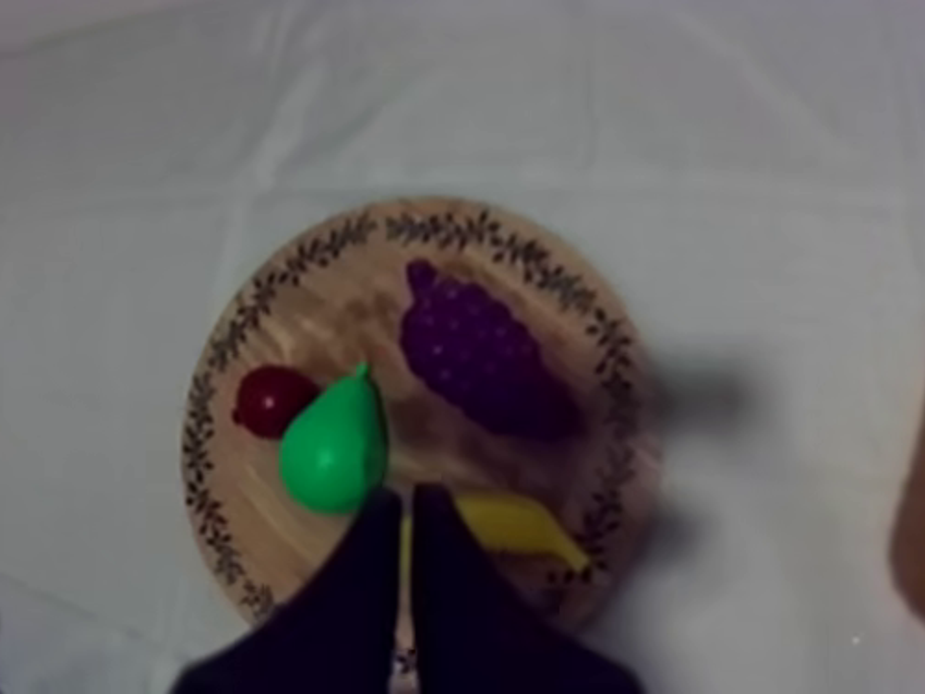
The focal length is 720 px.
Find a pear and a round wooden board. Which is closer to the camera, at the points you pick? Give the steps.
Pear: pixel (331, 451), depth ≈ 38.4 cm
Round wooden board: pixel (314, 312), depth ≈ 46.2 cm
Depths: 38.4 < 46.2
Answer: pear
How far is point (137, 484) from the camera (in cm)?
48.0
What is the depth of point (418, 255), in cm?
44.3
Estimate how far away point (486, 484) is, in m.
0.404
